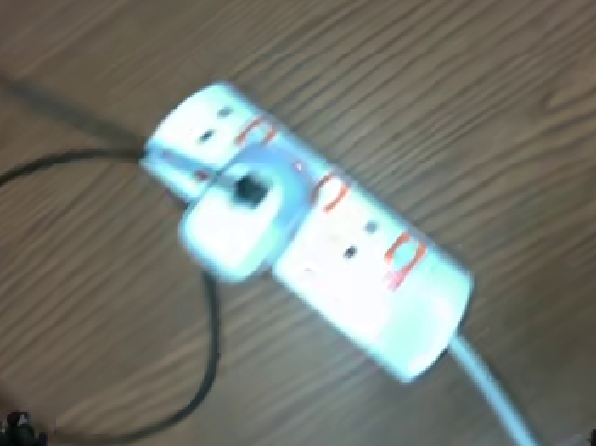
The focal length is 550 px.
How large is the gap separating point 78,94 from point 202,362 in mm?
195

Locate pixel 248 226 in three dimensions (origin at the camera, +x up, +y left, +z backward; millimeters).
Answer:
(-2, 24, -281)

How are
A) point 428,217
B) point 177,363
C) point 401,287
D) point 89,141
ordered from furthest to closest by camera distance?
point 89,141
point 177,363
point 428,217
point 401,287

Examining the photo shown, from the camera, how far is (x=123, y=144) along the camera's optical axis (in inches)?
14.34

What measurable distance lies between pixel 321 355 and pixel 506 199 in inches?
5.53

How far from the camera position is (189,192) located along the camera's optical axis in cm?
32.3

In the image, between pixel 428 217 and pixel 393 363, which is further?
pixel 428 217

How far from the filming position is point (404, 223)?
0.320 metres

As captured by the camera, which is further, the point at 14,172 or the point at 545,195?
the point at 14,172

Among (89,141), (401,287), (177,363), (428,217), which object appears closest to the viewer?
(401,287)

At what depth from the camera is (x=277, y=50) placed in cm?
34.7

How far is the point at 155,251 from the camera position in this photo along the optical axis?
13.92 inches

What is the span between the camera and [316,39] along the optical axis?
1.120 ft

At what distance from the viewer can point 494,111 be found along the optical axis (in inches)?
12.38

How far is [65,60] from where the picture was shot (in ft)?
1.244

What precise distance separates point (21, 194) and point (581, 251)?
1.162 ft

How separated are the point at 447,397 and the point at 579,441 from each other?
74mm

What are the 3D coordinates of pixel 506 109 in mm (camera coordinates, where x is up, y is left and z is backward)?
(65, -120, -313)

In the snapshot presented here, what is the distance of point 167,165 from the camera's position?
0.329 meters

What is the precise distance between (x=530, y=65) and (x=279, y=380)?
9.27 inches

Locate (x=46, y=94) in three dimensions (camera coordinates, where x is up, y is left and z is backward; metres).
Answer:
(0.086, 0.168, -0.380)

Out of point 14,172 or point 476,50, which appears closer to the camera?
point 476,50
